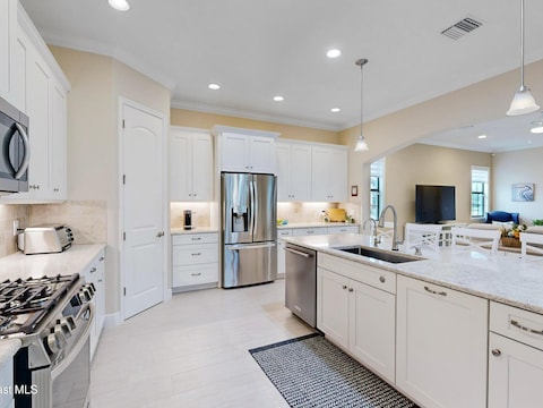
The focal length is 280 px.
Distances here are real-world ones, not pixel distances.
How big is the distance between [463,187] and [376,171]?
3.25 m

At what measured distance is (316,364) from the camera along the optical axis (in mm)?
2423

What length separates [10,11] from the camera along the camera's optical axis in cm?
157

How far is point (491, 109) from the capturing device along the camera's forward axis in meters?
3.51

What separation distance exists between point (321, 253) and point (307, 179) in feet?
9.28

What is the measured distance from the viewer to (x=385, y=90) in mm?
4152

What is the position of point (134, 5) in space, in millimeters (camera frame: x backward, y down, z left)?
(-2362, -1647, 1141)

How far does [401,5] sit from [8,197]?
319cm

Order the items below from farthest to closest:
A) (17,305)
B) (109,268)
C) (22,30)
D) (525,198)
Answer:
1. (525,198)
2. (109,268)
3. (22,30)
4. (17,305)

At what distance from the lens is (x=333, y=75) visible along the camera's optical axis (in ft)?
12.1

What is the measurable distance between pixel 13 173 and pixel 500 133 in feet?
27.6

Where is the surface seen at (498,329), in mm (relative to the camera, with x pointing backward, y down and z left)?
(-1401, 614, -1113)

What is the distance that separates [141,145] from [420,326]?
3321 mm

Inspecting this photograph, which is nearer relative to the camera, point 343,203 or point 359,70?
point 359,70

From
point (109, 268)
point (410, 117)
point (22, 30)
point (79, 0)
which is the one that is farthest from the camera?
point (410, 117)

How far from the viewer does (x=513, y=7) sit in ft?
7.71

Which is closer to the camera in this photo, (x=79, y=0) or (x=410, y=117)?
(x=79, y=0)

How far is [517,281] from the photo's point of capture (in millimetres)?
1592

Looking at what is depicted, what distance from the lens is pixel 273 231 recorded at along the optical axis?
473 centimetres

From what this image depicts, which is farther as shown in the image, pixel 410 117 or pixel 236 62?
pixel 410 117

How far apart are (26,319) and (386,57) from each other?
3.73 metres

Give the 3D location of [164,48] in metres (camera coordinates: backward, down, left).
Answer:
(-3.05, -1.66, 1.14)

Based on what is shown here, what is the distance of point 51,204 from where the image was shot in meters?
2.84
